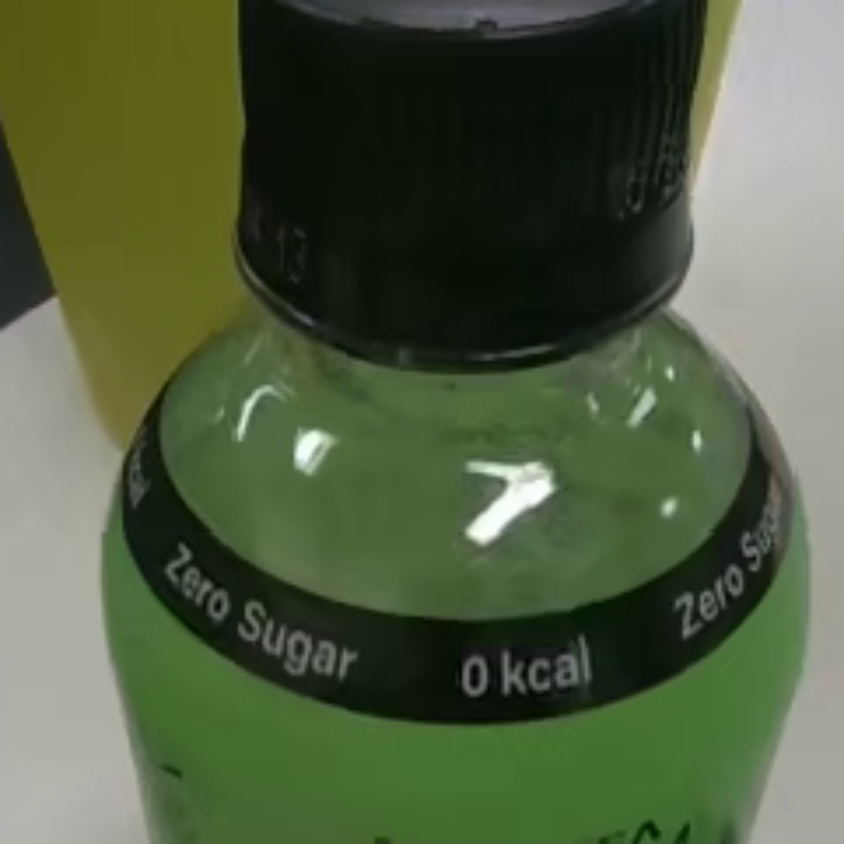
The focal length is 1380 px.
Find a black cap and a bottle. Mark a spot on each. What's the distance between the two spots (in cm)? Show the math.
Black cap: pixel (457, 117), depth ≈ 8.1 cm
Bottle: pixel (457, 660), depth ≈ 9.8 cm
Gap across the image ≈ 3.3 cm
Depth gap = 9.8 − 8.1 = 1.7 cm
Distance = √(gap across the image² + depth gap²) = √(3.3² + 1.7²) = 3.7 cm
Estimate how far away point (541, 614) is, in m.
0.097
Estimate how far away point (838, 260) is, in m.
0.413
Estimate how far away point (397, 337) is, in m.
0.090
